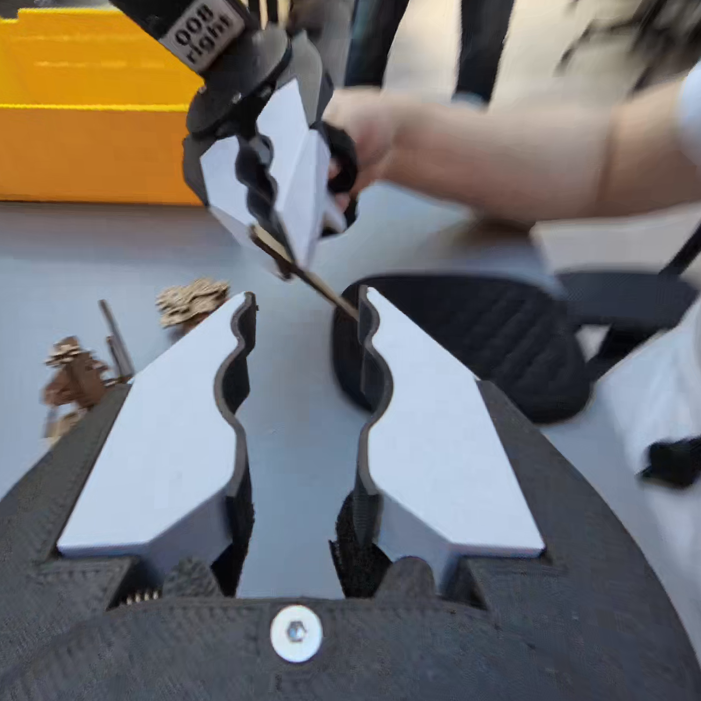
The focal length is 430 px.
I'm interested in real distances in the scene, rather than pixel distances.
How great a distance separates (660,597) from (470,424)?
0.115ft

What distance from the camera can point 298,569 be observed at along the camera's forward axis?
0.244 meters

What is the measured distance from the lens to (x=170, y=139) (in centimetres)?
34.7

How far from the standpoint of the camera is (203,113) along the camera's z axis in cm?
22.7

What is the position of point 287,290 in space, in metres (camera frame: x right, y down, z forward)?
(-0.055, -0.052, 0.361)

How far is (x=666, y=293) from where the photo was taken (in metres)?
0.561

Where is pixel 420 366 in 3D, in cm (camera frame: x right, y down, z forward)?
(1.5, 0.3, 10.0)

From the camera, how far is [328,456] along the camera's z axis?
283mm

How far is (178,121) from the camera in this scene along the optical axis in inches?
13.08

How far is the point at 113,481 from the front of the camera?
0.230ft

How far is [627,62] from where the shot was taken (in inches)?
92.41

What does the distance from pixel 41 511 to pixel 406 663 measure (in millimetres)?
57

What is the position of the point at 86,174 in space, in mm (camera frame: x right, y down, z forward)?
(-248, -165, 374)

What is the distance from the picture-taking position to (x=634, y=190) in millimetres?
365
